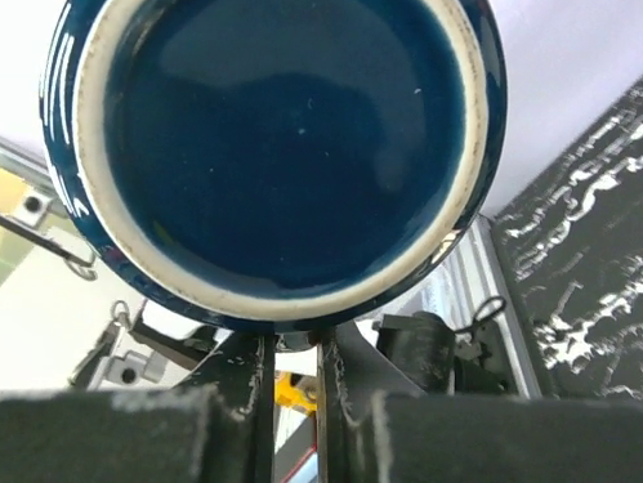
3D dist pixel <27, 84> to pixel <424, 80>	74.0 cm
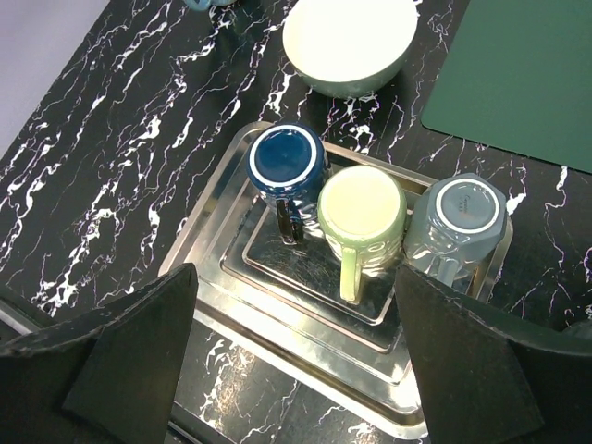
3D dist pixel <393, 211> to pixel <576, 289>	20.5 cm
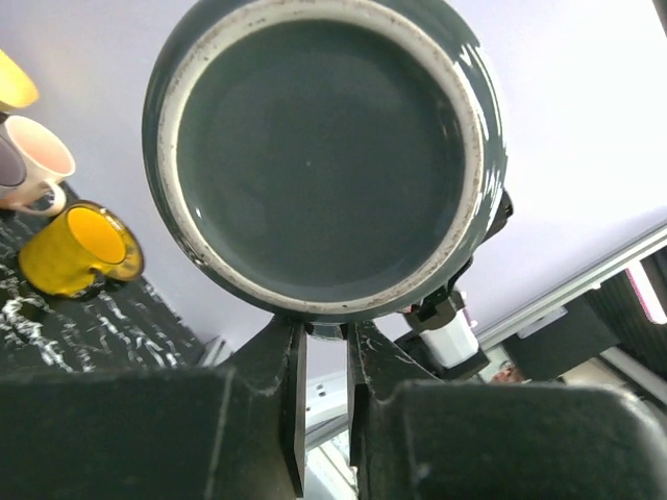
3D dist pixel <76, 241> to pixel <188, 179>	46.0 cm
